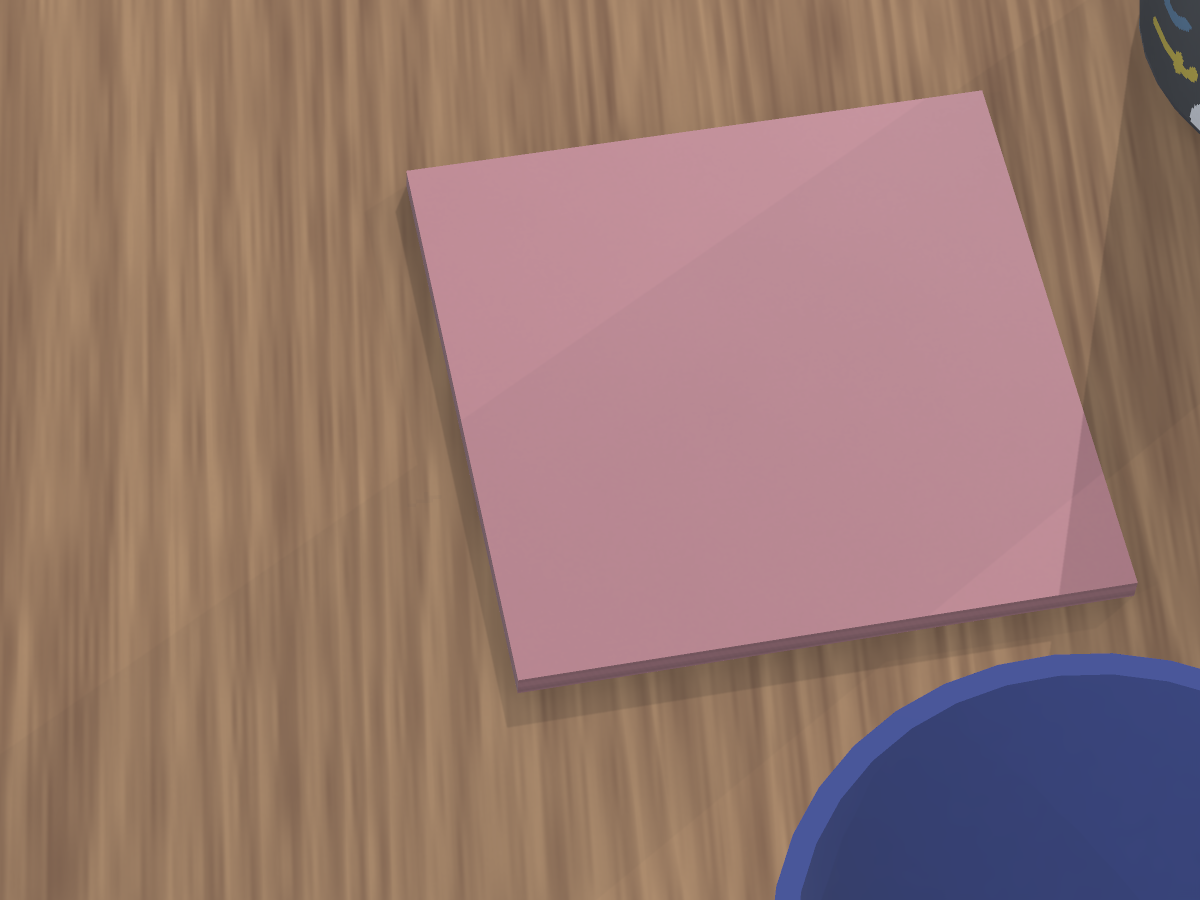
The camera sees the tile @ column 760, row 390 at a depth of 25.2 in.
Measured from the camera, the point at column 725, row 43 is 26.8 in away.
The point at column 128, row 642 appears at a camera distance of 24.2 in.
